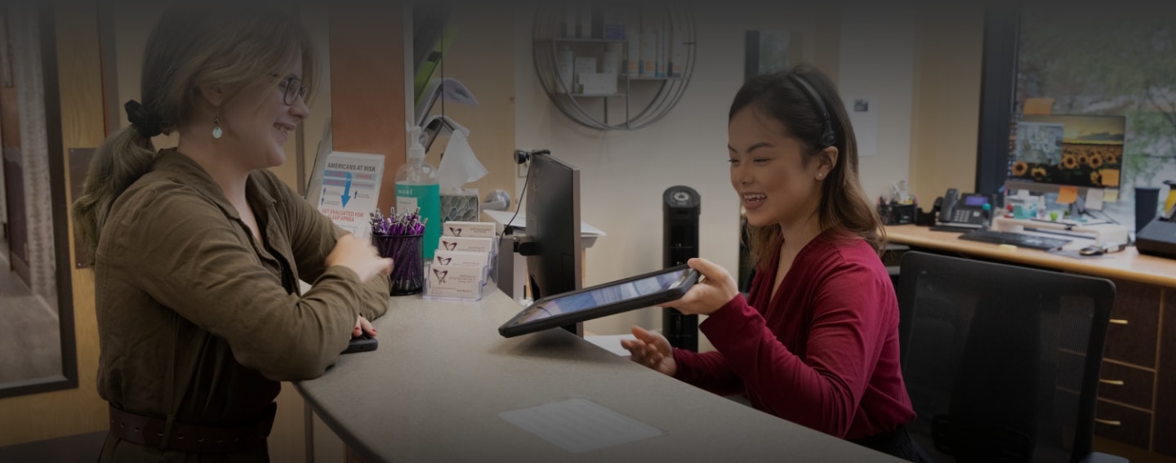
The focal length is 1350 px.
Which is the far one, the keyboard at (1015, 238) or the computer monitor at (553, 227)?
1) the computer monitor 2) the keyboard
2
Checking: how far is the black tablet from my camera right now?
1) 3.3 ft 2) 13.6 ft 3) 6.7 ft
3
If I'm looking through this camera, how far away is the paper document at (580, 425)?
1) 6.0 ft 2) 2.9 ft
1
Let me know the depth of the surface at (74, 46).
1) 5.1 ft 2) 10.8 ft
2
